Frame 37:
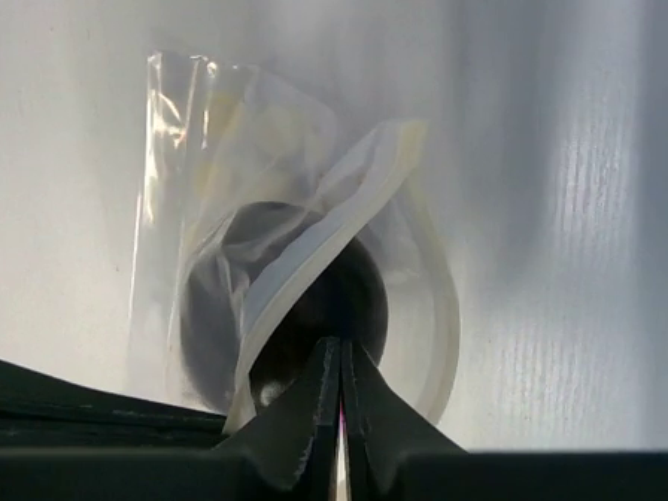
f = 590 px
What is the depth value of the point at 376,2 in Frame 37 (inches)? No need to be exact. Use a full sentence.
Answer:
The camera depth at the point at 376,2 in Frame 37 is 8 in.
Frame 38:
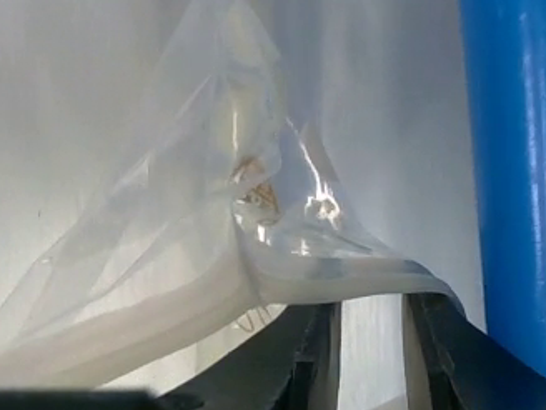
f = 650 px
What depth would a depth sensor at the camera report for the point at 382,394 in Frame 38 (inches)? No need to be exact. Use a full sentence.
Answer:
From where the picture was taken, the point at 382,394 in Frame 38 is about 10 in away.
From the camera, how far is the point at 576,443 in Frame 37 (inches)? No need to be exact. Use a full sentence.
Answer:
The point at 576,443 in Frame 37 sits 8 in from the camera.
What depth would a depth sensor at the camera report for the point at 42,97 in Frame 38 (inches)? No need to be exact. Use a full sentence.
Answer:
In camera coordinates, the point at 42,97 in Frame 38 has a depth of 9 in.
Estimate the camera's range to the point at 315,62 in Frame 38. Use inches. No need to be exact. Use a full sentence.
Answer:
Looking through the camera, the point at 315,62 in Frame 38 is about 9 in away.
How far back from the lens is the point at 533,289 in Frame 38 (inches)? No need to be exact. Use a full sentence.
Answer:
The distance between the lens and the point at 533,289 in Frame 38 is 4 in.
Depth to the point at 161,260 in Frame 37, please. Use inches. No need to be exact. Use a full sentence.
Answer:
The camera sees the point at 161,260 in Frame 37 at a depth of 10 in.
